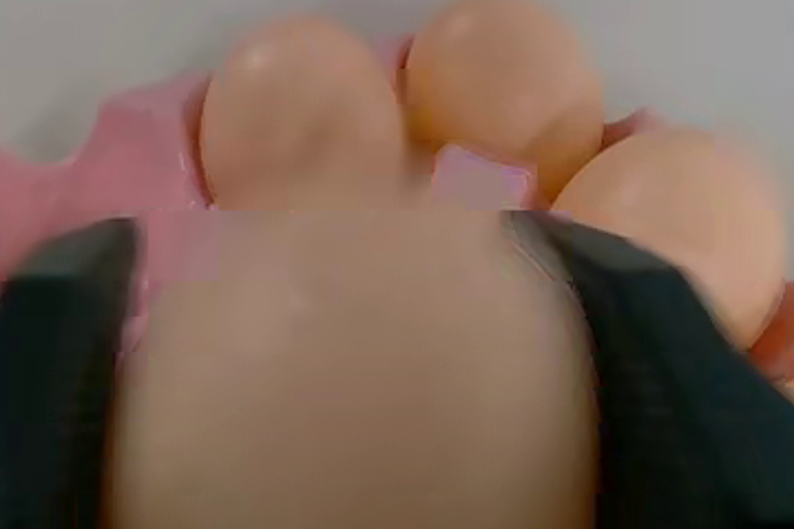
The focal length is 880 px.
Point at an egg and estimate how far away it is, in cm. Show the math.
Position in the image: (498, 76)
Edge pixels: (416, 39), (602, 132)
Apparent size = √((602 − 416)² + (132 − 39)²) = 208 px
Real size ≈ 3.7 cm
Distance from the camera = focal length × real size / apparent size = 880 × 3.7 / 208 = 15.7 cm
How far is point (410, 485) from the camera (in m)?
0.065
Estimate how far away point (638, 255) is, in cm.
7.7
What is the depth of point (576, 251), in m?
0.080
